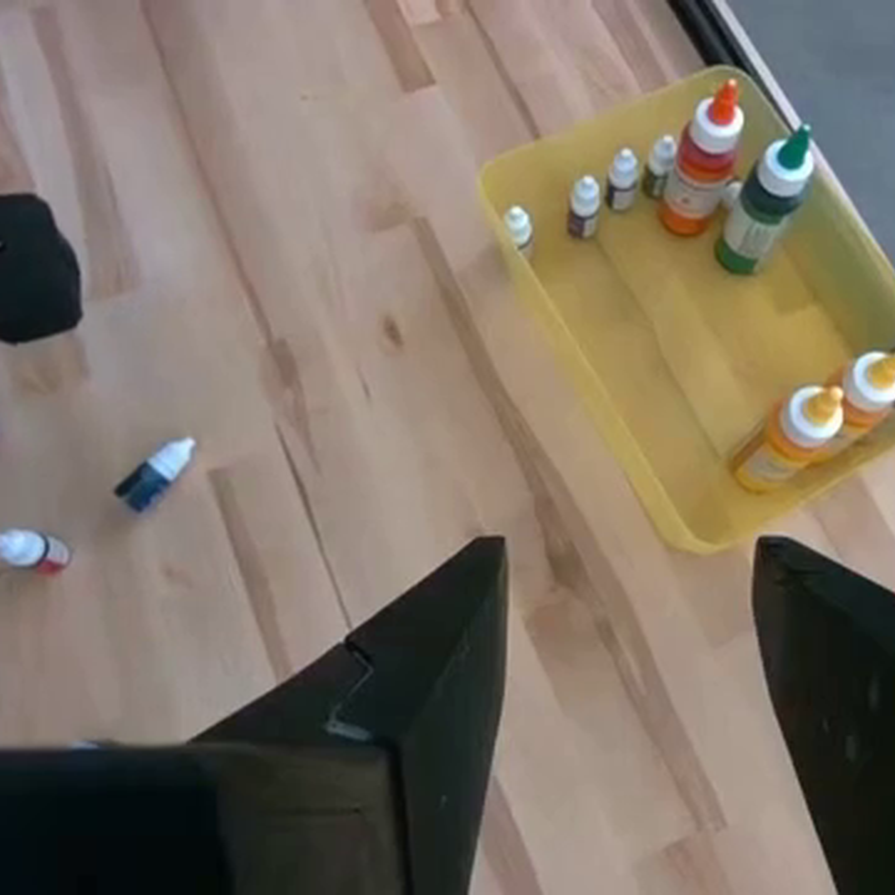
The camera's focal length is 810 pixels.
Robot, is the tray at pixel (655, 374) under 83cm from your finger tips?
Yes
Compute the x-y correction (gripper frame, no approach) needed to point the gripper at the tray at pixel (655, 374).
4.2cm right, 8.1cm down
